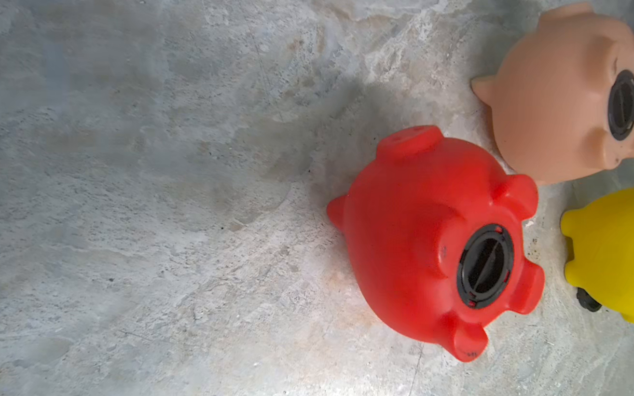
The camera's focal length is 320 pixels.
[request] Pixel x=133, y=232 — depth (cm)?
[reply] Approximately 20.1 cm
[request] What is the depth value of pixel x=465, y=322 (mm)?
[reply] Approximately 151 mm
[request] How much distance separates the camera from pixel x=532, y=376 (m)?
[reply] Approximately 0.273 m
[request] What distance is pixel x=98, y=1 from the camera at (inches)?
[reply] Approximately 8.3 in
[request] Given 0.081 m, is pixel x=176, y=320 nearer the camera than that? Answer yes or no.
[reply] No
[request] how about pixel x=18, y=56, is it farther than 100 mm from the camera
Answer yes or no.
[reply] Yes
